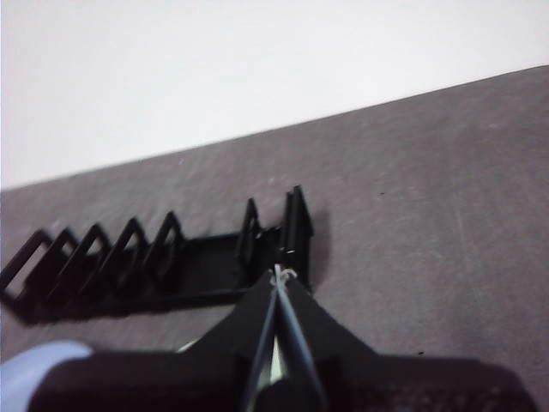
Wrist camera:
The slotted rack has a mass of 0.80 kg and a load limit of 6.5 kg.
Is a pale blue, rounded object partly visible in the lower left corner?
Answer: Yes, a pale blue rounded object is partly in view there.
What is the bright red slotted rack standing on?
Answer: The rack is black, not red; it stands on a greyish-brown surface
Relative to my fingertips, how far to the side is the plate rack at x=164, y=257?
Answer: Maybe 15.6 cm to the left.
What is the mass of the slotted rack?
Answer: 0.80 kg
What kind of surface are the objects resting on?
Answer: A plain greyish-brown surface
